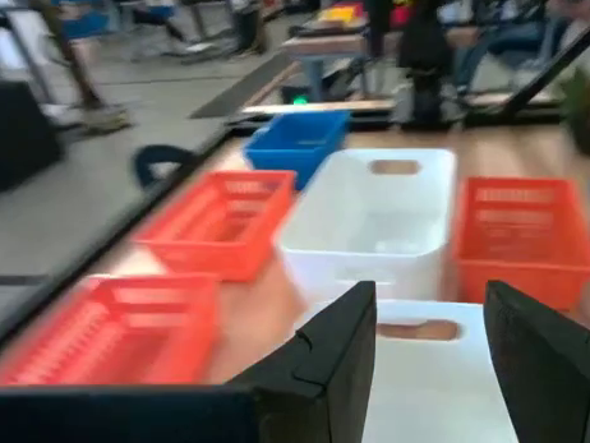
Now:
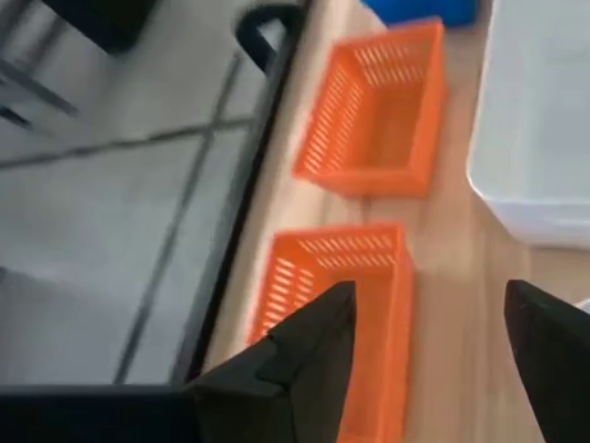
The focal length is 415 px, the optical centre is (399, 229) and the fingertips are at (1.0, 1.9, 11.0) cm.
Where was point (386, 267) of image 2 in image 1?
[189, 319]
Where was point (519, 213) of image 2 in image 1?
[311, 269]
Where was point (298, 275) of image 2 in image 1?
[100, 322]
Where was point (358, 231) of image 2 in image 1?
[174, 279]
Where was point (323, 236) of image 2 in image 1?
[141, 284]
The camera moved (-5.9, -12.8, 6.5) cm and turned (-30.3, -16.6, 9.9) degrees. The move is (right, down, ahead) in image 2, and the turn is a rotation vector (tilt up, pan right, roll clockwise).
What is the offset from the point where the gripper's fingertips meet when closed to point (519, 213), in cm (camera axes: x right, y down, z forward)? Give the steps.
Same point in image 1: (311, 269)
Lens distortion: small
Corrected for the turn = (311, 269) rotated by (30.3, 16.6, -9.9) degrees = (421, 43)
Parallax in y = 43 − 213 = -170 px
Pixels from centre = 43 − 229 = -186 px
Depth = (focal length × move down − pixels from centre × move ahead) ÷ parallax = (415 × (-12.8) − (-186) × 6.5) ÷ (-170) = (-5312 − (-1209)) ÷ (-170) = -4103 ÷ (-170) = 24.1 cm
Right of the camera = (x − centre x) × depth ÷ focal length = (519 − 399) × 24.1 ÷ 415 = 7.0 cm
Down from the camera = (y − centre y) × depth ÷ focal length = (213 − 229) × 24.1 ÷ 415 = -0.9 cm
From the fingertips = (right, down, depth) − fingertips = (7.0, -0.9, 24.1) − (1.0, 1.9, 11.0) = (6.0, -2.8, 13.1) cm
Between the fingers? no
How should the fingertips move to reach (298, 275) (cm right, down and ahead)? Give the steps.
Same point in image 1: (100, 322)
Lens distortion: small
Corrected for the turn = (100, 322) rotated by (30.3, 16.6, -9.9) degrees = (255, 134)
Parallax in y = 134 − 275 = -141 px
Pixels from centre = 134 − 229 = -95 px
Depth = (focal length × move down − pixels from centre × move ahead) ÷ parallax = (415 × (-12.8) − (-95) × 6.5) ÷ (-141) = (-5312 − (-617.5)) ÷ (-141) = -4694.5 ÷ (-141) = 33.3 cm
Right of the camera = (x − centre x) × depth ÷ focal length = (298 − 399) × 33.3 ÷ 415 = -8.1 cm
Down from the camera = (y − centre y) × depth ÷ focal length = (275 − 229) × 33.3 ÷ 415 = 3.7 cm
From the fingertips = (right, down, depth) − fingertips = (-8.1, 3.7, 33.3) − (1.0, 1.9, 11.0) = (-9.1, 1.8, 22.3) cm
Between the fingers? no
